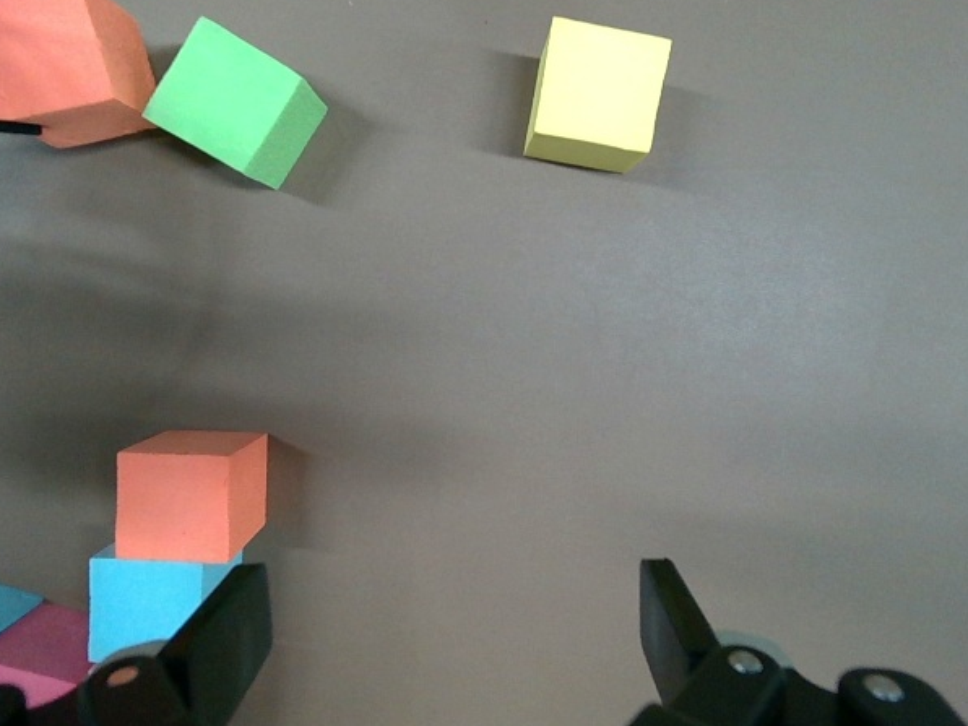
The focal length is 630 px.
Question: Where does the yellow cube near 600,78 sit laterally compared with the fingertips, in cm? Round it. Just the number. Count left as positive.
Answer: -7

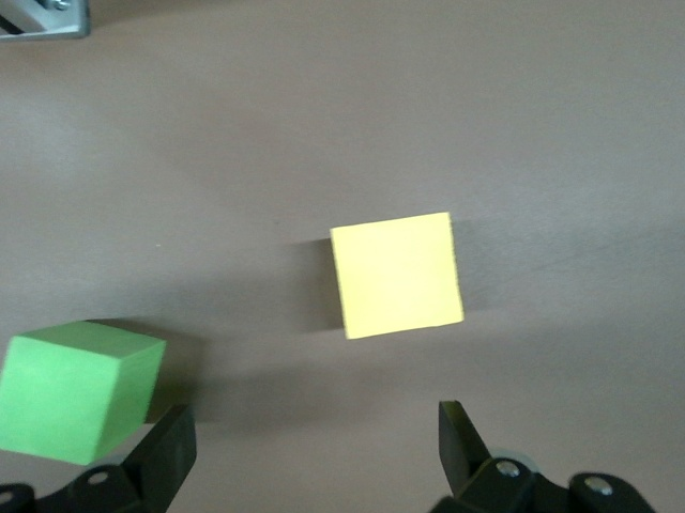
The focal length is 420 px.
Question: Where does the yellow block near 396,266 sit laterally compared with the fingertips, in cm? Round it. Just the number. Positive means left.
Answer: -4

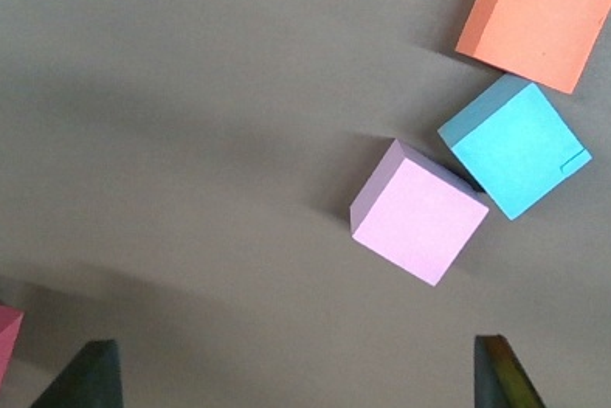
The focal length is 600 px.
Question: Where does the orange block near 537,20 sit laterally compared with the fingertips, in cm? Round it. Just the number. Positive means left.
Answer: -12

